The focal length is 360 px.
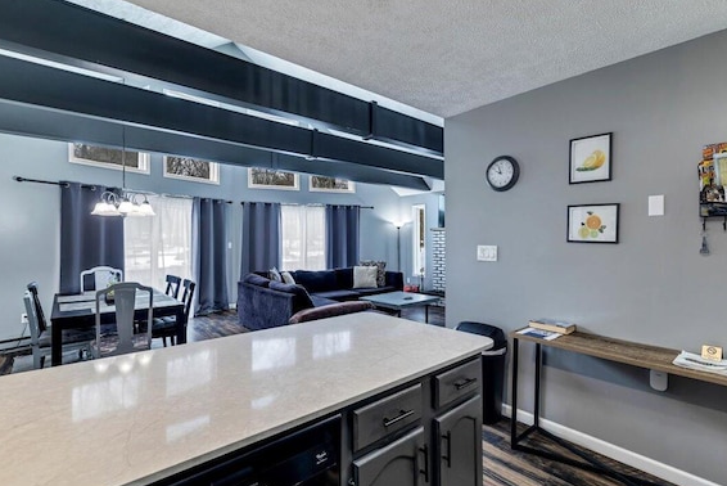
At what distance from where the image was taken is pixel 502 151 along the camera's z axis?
2760 millimetres

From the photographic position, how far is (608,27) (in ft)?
5.83

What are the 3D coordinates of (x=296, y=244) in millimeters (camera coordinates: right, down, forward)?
(-1497, 40, 8146)

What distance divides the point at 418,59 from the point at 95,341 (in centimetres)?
385

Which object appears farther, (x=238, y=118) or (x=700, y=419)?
(x=238, y=118)

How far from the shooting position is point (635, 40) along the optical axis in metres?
1.89

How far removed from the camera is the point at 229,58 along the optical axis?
2.44 meters

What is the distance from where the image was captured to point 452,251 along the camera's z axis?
3.15 metres

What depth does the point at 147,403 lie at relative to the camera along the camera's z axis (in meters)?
1.06

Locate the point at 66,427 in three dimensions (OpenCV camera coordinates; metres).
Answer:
(-0.74, 0.46, 0.93)

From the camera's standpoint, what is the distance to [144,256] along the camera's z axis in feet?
20.7

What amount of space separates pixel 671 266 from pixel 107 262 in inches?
268

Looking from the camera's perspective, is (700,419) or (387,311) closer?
(700,419)

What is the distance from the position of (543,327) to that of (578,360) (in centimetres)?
32

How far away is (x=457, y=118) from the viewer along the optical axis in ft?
10.0

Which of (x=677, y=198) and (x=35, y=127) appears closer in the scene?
(x=677, y=198)

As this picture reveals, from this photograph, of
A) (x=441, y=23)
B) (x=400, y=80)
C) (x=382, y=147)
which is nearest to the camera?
(x=441, y=23)

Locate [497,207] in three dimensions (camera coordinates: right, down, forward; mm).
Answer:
(1071, -282, 2809)

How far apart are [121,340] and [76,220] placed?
3.15m

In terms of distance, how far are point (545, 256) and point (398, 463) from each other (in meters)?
1.88

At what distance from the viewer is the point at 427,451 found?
1.34 metres

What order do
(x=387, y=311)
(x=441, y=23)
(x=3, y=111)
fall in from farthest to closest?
(x=387, y=311) → (x=3, y=111) → (x=441, y=23)

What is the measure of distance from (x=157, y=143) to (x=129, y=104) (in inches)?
59.0
